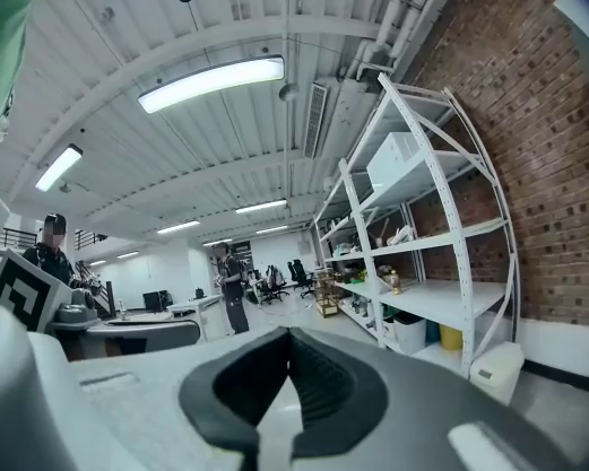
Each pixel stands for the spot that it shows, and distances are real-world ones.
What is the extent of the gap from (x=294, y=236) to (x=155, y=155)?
4.474 meters

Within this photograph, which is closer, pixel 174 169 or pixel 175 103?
pixel 175 103

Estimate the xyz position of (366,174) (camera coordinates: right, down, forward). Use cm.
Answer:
(79.6, -67.8, 176.3)

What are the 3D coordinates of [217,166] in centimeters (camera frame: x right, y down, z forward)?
(-127.2, -116.3, 260.7)

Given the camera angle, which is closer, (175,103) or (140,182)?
(175,103)

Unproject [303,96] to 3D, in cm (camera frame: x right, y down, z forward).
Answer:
(11.4, -164.6, 171.9)

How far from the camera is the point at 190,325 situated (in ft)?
0.441

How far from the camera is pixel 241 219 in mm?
5041

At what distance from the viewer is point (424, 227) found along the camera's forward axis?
57.16 inches

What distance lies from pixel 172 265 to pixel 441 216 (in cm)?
652.9

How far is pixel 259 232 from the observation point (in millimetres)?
5412

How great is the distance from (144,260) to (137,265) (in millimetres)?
376

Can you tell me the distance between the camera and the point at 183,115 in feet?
5.062

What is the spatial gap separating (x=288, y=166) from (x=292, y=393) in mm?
3391

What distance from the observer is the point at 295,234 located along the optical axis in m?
5.758

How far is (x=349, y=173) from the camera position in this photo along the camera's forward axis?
1.622m

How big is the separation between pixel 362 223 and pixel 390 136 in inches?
31.67

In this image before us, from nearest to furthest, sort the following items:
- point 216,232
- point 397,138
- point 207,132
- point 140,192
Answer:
point 397,138 → point 207,132 → point 140,192 → point 216,232

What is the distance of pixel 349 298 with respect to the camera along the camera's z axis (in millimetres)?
2736

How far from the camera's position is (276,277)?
16.921 ft

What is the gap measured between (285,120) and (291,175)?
5.735ft

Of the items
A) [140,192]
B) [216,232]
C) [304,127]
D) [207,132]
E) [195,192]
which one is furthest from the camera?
[216,232]

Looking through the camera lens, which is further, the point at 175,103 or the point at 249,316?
the point at 249,316
